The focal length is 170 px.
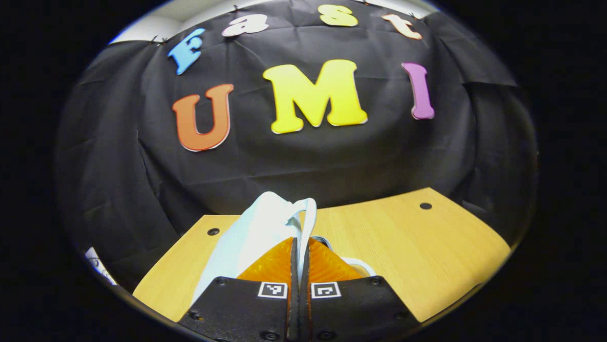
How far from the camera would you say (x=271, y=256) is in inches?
3.93

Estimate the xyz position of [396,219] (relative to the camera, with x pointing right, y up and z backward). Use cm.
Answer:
(30.5, -17.8, -45.0)

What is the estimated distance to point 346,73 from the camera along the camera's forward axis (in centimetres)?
48.8

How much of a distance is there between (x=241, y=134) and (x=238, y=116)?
0.078 m

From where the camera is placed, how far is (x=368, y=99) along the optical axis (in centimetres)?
51.1

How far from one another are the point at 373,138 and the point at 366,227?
1.143ft

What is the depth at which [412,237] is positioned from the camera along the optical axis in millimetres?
347

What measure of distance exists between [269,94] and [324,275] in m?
0.592

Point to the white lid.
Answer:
[256, 229]

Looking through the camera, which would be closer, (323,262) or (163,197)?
(323,262)

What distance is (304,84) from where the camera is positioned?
502 millimetres

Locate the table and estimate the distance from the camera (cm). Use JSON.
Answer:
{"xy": [416, 250], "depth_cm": 29.7}

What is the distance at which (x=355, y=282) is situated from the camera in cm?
6.0

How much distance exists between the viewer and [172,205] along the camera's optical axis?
0.614 meters

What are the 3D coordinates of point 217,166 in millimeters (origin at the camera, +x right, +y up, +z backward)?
(-338, 18, -578)

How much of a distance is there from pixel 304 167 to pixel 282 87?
0.337 meters

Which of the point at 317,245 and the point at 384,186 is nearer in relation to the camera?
the point at 317,245

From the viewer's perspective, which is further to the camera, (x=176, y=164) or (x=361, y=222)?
(x=176, y=164)

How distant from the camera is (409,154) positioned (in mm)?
562
